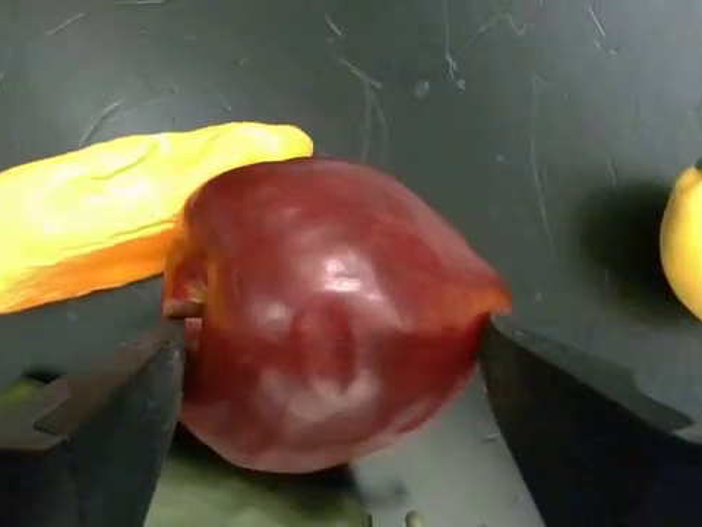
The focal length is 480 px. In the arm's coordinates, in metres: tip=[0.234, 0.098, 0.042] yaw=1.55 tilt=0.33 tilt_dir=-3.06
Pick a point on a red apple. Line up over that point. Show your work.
Red apple: pixel (331, 316)
Where the gripper would land: (343, 341)
Gap right in the picture: about -0.003 m
Gap up in the picture: about 0.008 m
Picture right, in the arm's axes = (cos(yaw), sin(yaw)) = (cos(1.55), sin(1.55)) = (0.021, 1.000)
Picture up, in the arm's axes = (-sin(yaw), cos(yaw)) = (-1.000, 0.021)
Move = gap right * picture right + gap up * picture up = -0.003 * (0.021, 1.000) + 0.008 * (-1.000, 0.021) = (-0.008, -0.003) m
Target = tip + move = (0.234, 0.098) + (-0.008, -0.003) = (0.226, 0.095) m
Distance to move = sqrt((-0.008)^2 + (-0.003)^2) = 0.009 m
Lined up to begin with (within 0.02 m)? 0.009 < 0.02, so yes
